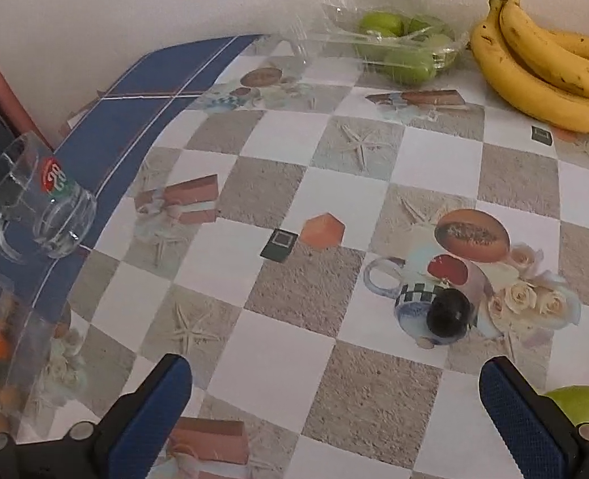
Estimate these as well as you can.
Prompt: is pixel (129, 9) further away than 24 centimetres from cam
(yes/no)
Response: yes

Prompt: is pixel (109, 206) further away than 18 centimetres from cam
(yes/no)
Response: yes

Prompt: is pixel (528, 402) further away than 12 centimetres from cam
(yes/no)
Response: no

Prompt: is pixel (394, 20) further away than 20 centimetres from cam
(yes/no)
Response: yes

